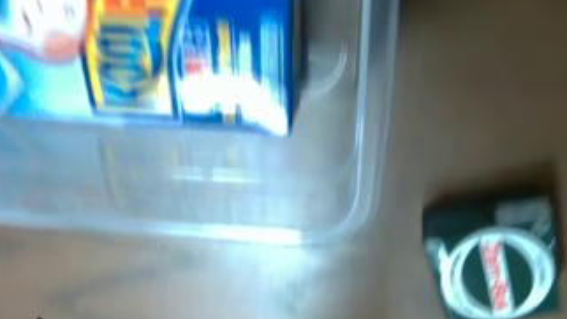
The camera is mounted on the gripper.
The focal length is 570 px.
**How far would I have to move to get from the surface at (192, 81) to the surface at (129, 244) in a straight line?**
About 0.133 m

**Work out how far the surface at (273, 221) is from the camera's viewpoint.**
About 0.317 m

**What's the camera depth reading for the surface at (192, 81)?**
About 0.251 m

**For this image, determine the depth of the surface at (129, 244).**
About 0.344 m

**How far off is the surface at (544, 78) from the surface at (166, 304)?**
About 0.254 m

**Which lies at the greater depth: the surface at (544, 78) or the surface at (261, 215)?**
The surface at (261, 215)

